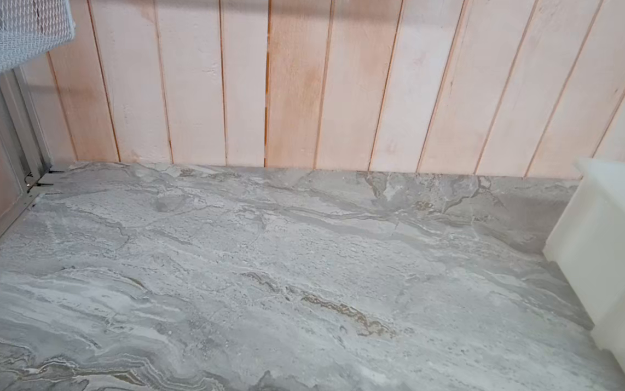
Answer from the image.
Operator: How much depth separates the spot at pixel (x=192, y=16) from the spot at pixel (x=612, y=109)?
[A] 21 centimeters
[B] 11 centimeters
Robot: [B] 11 centimeters
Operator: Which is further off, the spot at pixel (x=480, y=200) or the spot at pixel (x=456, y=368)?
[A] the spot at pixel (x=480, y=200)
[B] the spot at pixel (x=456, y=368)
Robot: [A] the spot at pixel (x=480, y=200)
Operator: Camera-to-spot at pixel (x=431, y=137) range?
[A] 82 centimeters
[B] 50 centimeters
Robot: [B] 50 centimeters
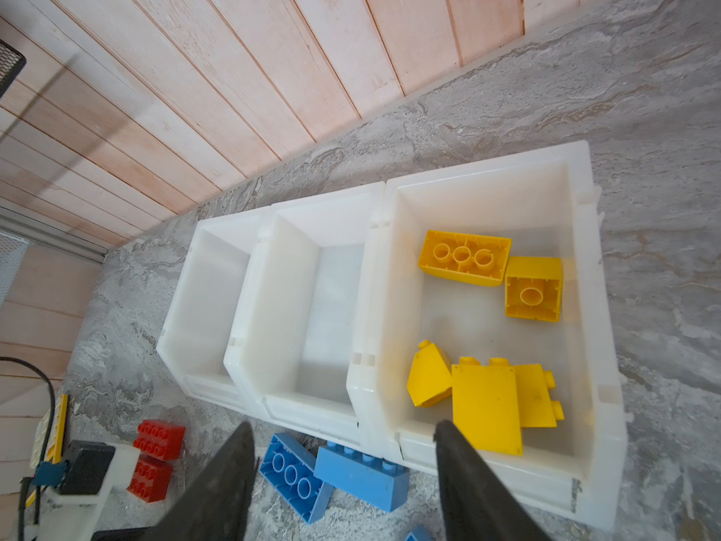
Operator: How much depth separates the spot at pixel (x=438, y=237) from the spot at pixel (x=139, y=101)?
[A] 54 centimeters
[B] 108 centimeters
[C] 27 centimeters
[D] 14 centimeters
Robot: [D] 14 centimeters
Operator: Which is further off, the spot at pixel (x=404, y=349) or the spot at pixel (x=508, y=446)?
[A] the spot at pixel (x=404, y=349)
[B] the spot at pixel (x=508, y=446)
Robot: [A] the spot at pixel (x=404, y=349)
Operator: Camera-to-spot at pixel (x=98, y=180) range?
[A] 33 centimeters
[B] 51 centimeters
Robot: [B] 51 centimeters
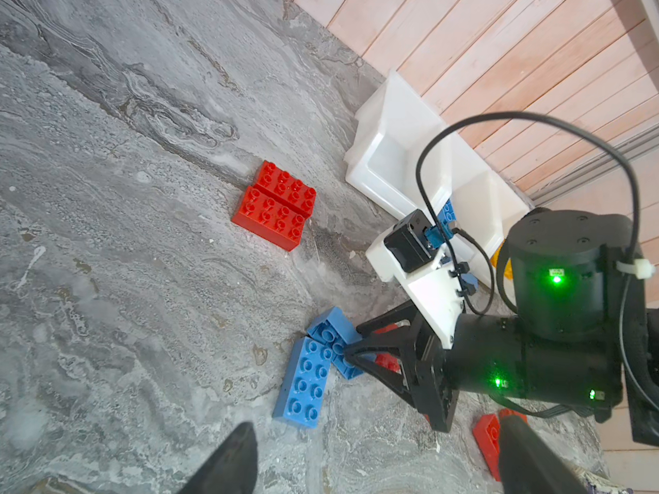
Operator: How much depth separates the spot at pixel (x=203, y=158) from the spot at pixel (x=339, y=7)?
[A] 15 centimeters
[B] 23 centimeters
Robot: [B] 23 centimeters
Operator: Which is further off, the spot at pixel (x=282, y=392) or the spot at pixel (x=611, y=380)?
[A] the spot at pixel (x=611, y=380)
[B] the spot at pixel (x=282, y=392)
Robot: [B] the spot at pixel (x=282, y=392)
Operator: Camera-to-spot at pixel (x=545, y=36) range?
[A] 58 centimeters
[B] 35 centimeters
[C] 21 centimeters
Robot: [A] 58 centimeters
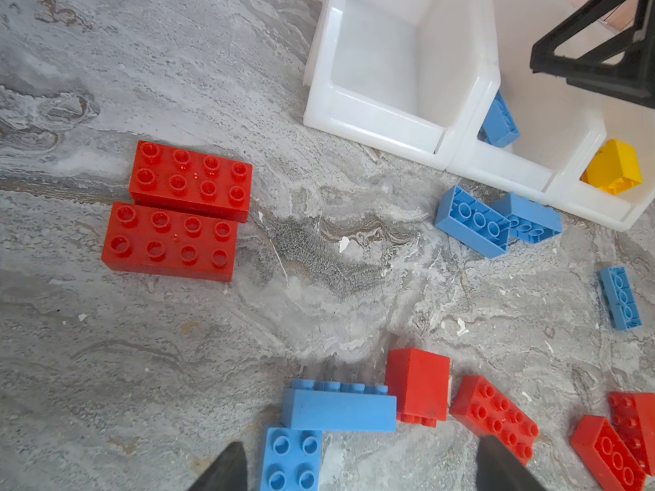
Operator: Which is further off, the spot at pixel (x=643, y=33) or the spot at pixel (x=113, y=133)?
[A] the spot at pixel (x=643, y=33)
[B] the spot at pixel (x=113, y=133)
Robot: [B] the spot at pixel (x=113, y=133)
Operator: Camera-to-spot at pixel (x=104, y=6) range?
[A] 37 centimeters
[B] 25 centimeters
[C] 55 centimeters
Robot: [B] 25 centimeters
